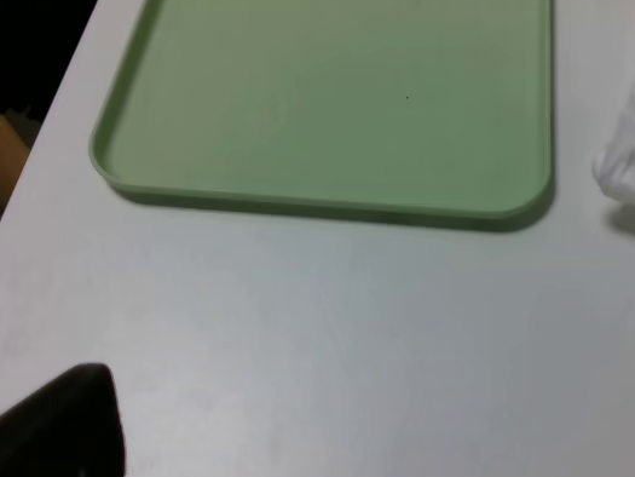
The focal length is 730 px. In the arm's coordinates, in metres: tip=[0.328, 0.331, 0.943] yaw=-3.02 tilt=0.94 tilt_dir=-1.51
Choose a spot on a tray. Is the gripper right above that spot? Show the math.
Tray: at (325, 65)
Where the gripper would land: below the picture
Error right in the picture ~ -0.026 m
Error up in the picture ~ 0.284 m
Picture right, in the arm's axes = (cos(yaw), sin(yaw)) = (cos(-3.02), sin(-3.02)) = (-0.993, -0.121)
Picture up, in the arm's axes = (-sin(yaw), cos(yaw)) = (0.121, -0.993)
Move = error right * picture right + error up * picture up = -0.026 * (-0.993, -0.121) + 0.284 * (0.121, -0.993) = (0.060, -0.279) m
New position = tip + move = (0.328, 0.331) + (0.060, -0.279) = (0.388, 0.052) m
Length of the move = sqrt(0.060**2 + (-0.279)**2) = 0.285 m
Lined up (within 0.02 m)? 0.285 >= 0.02, so no
